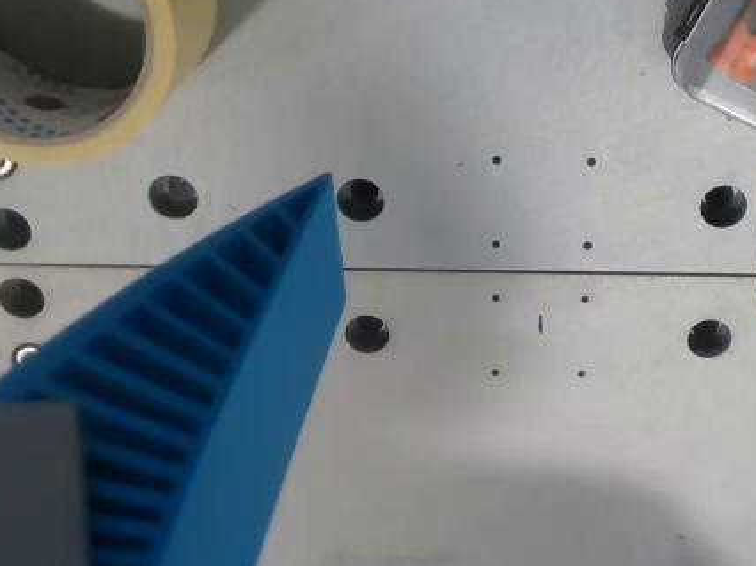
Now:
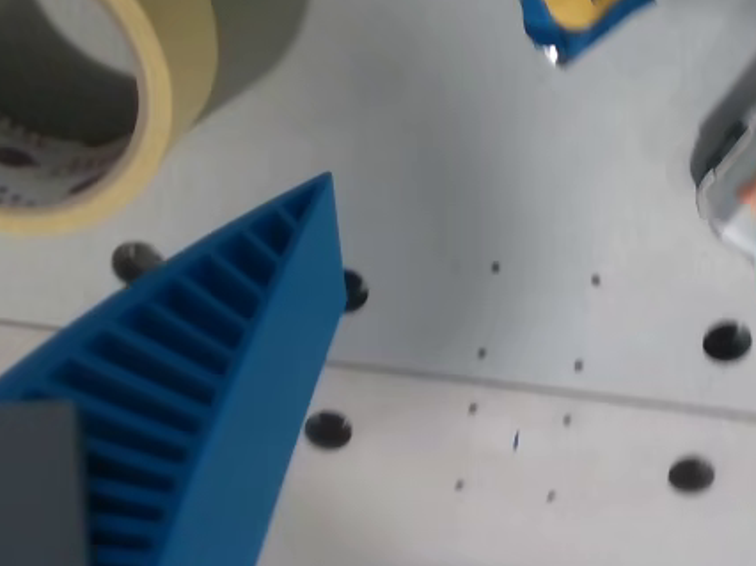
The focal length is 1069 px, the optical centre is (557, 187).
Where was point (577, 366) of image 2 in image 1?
[586, 246]
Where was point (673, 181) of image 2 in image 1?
[647, 53]
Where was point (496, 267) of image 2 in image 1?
[496, 160]
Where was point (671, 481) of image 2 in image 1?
[691, 348]
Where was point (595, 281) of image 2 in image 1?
[590, 162]
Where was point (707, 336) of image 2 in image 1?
[703, 203]
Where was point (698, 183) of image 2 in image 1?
[671, 55]
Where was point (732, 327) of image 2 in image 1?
[726, 192]
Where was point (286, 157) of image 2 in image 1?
[291, 78]
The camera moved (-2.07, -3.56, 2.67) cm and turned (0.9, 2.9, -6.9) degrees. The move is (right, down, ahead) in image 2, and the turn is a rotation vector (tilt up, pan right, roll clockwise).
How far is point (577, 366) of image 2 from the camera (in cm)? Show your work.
In image 1: (586, 246)
Lens distortion: small
With the camera's turn undone = (586, 246) rotated by (-0.9, -2.9, 6.9) degrees = (524, 263)
Disparity in y = 263 - 366 = -103 px
Pixels from centre = 263 - 187 = 76 px
Depth = (focal length * move down - pixels from centre * move ahead) / disparity = (1069 * (-3.56) - 76 * 2.67) / (-103) = (-3805.64 - 202.92) / (-103) = -4008.56 / (-103) = 38.9 cm
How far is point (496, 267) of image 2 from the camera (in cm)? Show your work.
In image 1: (496, 160)
Lens distortion: small
With the camera's turn undone = (496, 160) rotated by (-0.9, -2.9, 6.9) degrees = (444, 166)
Disparity in y = 166 - 267 = -101 px
Pixels from centre = 166 - 187 = -21 px
Depth = (focal length * move down - pixels from centre * move ahead) / disparity = (1069 * (-3.56) - (-21) * 2.67) / (-101) = (-3805.64 - (-56.07)) / (-101) = -3749.57 / (-101) = 37.1 cm
